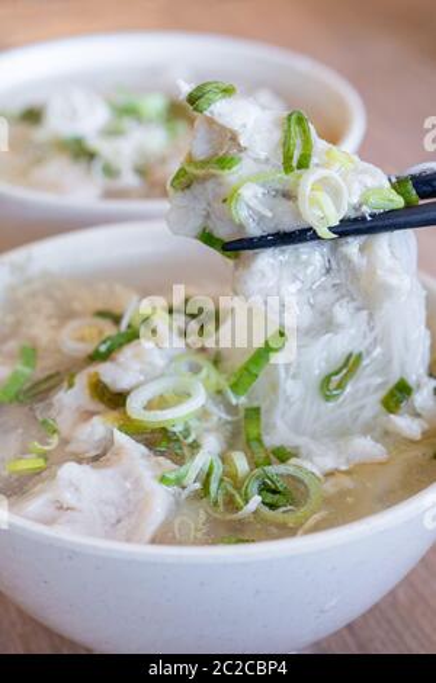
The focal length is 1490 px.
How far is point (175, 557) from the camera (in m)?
0.37
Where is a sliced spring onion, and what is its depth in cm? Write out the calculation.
Location: (282, 493)
Edge pixels: (244, 484), (320, 502)
Apparent size = sqrt((320 - 244)**2 + (502 - 484)**2) = 78 px
True size ~ 2.2 cm
Distance = focal length * true size / apparent size = 1490 * 2.2 / 78 = 42.0 cm
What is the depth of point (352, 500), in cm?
41.8
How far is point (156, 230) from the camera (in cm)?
52.5
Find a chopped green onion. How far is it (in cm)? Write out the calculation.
Location: (164, 390)
Edge pixels: (127, 409), (205, 391)
Apparent size = sqrt((205 - 127)**2 + (409 - 391)**2) = 80 px
True size ~ 2.3 cm
Distance = focal length * true size / apparent size = 1490 * 2.3 / 80 = 42.8 cm
